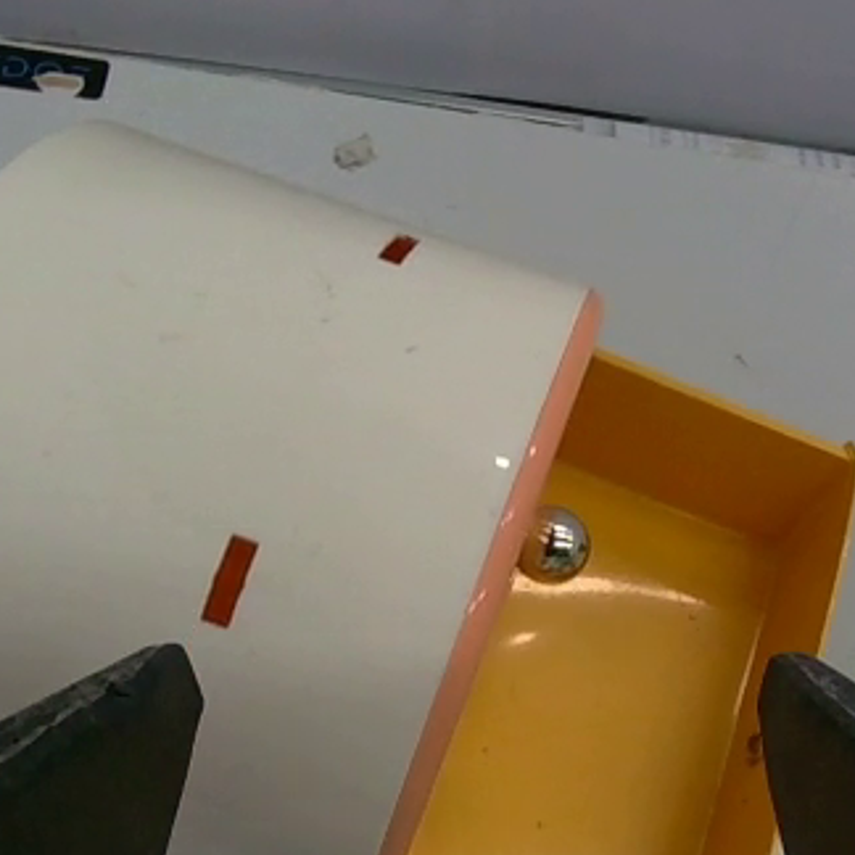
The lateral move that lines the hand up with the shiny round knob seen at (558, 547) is 1.8 cm right.
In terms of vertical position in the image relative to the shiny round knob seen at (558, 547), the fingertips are further down.
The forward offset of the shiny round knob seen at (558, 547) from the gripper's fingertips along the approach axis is 10.9 cm.
